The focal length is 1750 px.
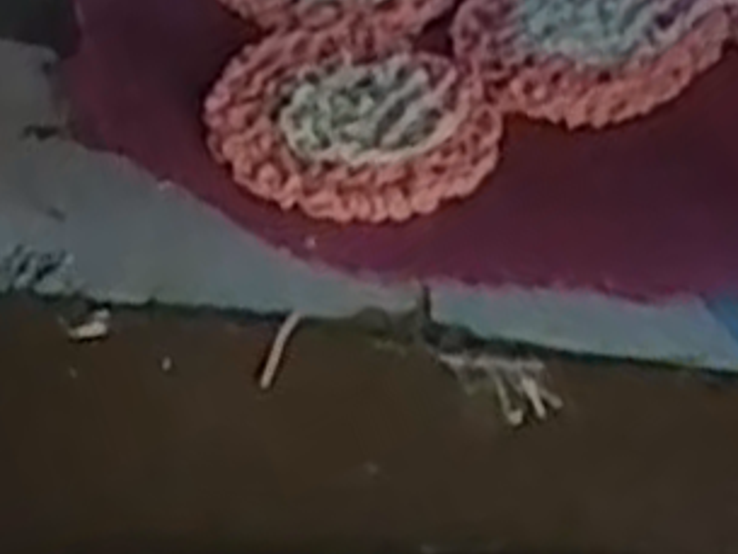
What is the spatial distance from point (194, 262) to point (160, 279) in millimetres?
10

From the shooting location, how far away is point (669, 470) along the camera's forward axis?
17.38 inches

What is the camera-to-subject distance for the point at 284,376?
43.3 cm

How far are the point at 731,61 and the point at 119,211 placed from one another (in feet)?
0.595

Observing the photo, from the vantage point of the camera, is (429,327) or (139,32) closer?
(429,327)

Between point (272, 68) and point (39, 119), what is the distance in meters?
0.069

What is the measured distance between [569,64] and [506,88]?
0.063 ft

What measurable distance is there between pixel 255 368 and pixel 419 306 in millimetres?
43

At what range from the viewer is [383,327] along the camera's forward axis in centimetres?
43.2

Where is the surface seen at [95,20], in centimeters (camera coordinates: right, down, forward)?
(-8.2, -7.7, 51.8)

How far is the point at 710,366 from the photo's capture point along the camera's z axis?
42.5 cm

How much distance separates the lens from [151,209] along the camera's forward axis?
0.448m

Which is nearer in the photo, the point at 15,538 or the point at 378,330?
the point at 378,330

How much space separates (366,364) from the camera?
432 mm

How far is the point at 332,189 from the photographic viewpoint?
461 mm

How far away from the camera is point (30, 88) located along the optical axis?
0.501 meters

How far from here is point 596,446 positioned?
44.0 centimetres

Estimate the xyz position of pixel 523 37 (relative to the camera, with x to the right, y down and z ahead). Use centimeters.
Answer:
(4.4, -6.9, 50.8)

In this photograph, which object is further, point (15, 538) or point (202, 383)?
point (15, 538)

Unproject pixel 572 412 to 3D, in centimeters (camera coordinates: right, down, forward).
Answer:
(4.9, 3.3, 43.4)

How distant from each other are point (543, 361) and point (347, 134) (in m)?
0.087
